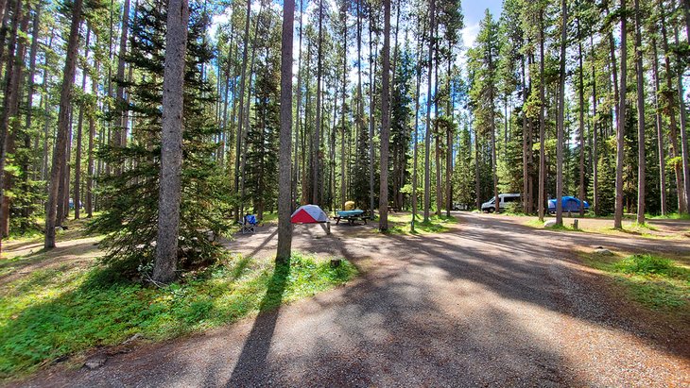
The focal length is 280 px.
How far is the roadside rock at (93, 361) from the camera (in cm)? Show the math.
Endpoints: (84, 367), (106, 355)
True span ≈ 30.3 cm
Span in the image = sqrt((106 - 84)^2 + (367 - 355)^2) = 25 px
Distance from the camera = focal length * true span / span in the image = 280 * 30.3 / 25 = 339.4 cm
